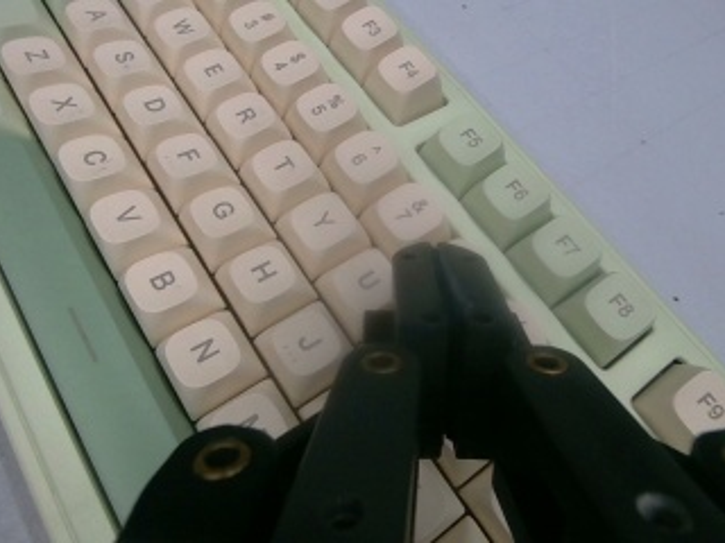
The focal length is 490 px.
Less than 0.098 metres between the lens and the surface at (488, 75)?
no
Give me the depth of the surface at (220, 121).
13.1 centimetres
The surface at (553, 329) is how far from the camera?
11.6 centimetres
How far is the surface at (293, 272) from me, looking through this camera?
11.4 centimetres
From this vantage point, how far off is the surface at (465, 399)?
7.5 centimetres
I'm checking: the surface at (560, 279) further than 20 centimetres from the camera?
no
